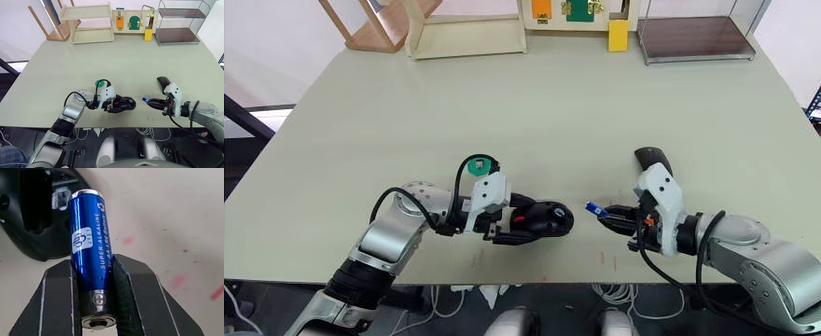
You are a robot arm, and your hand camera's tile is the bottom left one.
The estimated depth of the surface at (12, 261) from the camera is 7.2 inches.
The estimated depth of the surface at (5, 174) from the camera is 7.0 inches.
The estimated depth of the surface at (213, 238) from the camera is 6.6 inches.
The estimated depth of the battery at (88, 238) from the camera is 3.9 inches.
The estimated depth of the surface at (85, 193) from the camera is 4.4 inches.
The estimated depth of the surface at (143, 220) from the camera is 7.1 inches.
